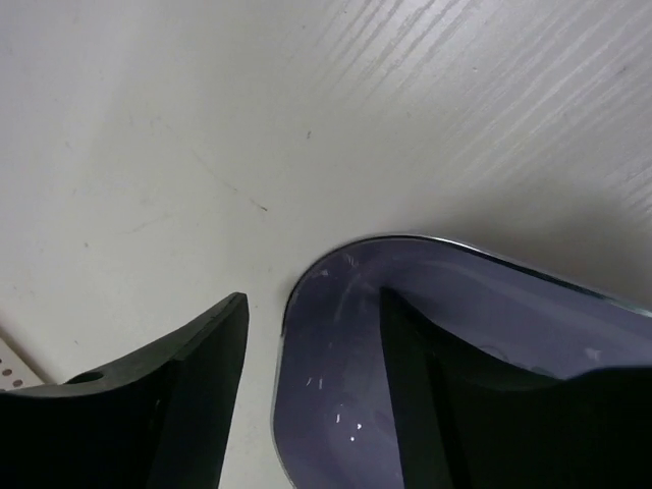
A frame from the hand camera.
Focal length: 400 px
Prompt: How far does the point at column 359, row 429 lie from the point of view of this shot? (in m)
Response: 0.172 metres

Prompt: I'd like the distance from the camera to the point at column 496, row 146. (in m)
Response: 0.118 metres

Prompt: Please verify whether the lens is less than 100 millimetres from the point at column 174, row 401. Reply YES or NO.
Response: YES

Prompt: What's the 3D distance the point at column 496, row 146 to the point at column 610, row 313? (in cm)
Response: 5.8 centimetres

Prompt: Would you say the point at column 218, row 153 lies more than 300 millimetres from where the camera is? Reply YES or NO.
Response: NO

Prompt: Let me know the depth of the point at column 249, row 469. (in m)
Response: 0.235 metres

